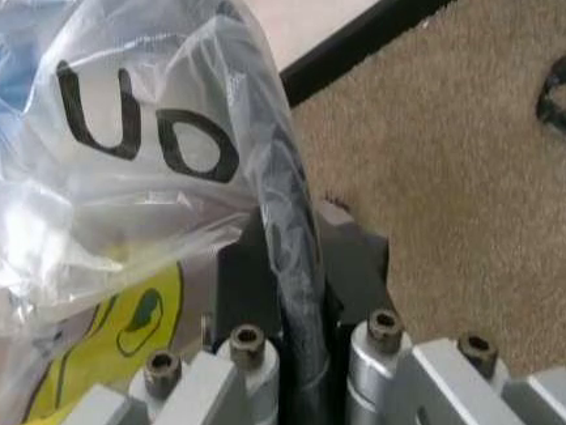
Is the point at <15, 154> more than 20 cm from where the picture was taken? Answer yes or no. No
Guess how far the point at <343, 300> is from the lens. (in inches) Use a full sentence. From the lens, the point at <343, 300> is about 3.8 in away.
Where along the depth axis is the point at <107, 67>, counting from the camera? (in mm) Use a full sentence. The camera is separated from the point at <107, 67> by 113 mm.
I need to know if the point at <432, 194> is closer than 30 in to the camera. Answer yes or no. Yes
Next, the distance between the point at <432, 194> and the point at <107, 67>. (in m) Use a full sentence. The estimated distance from the point at <107, 67> to the point at <432, 194> is 0.396 m.
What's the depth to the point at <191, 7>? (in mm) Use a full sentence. The distance between the lens and the point at <191, 7> is 104 mm.
